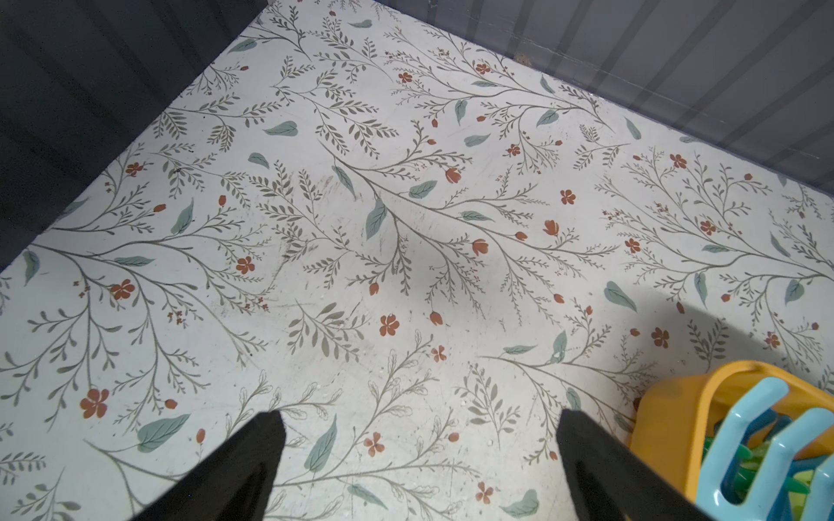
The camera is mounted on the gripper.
What forward advance puts the fingertips level with the yellow storage box @ 669,415?
[a] 20 millimeters
[b] 118 millimeters
[c] 36 millimeters
[d] 65 millimeters
=> d
Which way, and how far, should the hand shift sideways to be centered on the yellow storage box @ 669,415?
[a] left: 165 millimeters
[b] right: 165 millimeters
=> b
